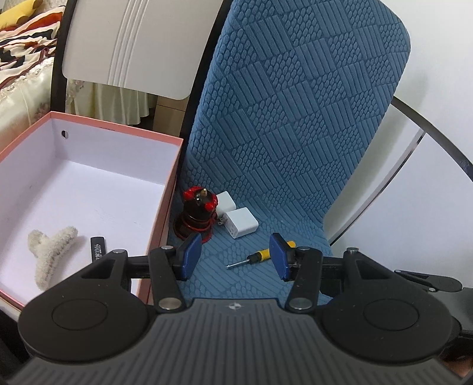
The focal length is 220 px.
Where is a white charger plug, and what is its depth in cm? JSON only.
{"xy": [240, 222], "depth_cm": 41.4}
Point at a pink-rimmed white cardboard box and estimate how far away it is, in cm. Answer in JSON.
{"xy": [100, 178], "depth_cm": 39.8}
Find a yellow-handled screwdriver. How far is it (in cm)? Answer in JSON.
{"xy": [262, 256], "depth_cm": 38.5}
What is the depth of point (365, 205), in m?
0.53
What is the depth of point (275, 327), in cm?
5.1
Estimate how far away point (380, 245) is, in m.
0.45
